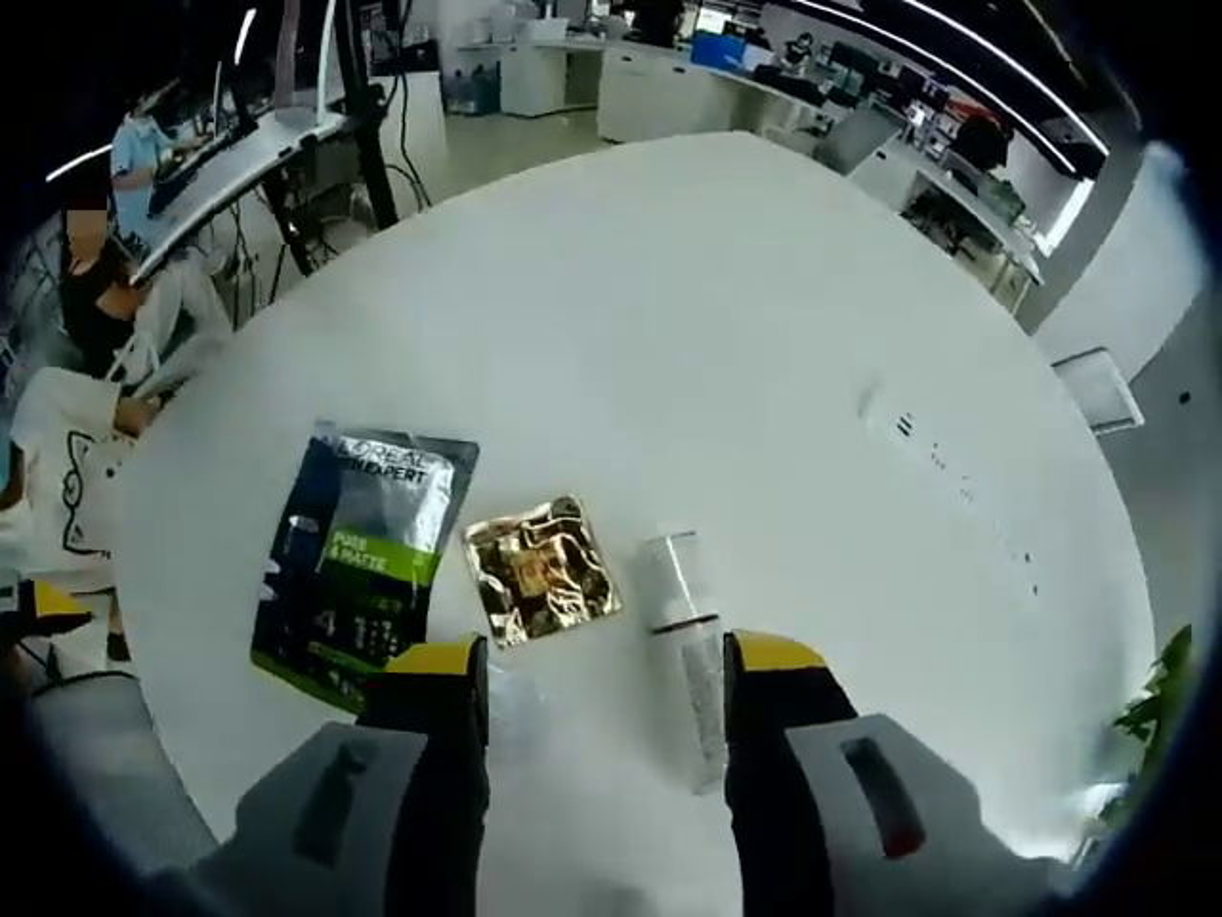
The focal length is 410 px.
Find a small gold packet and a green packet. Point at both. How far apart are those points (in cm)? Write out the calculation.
Small gold packet: pixel (537, 562), depth ≈ 19.2 cm
Green packet: pixel (375, 497), depth ≈ 19.8 cm
Difference in the image plane ≈ 9.9 cm
Depth difference = 19.8 − 19.2 = 0.6 cm
Distance = √(difference in the image plane² + depth difference²) = √(9.9² + 0.6²) = 9.9 cm
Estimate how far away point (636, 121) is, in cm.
184.6
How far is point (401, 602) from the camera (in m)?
0.174
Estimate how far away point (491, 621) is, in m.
0.177
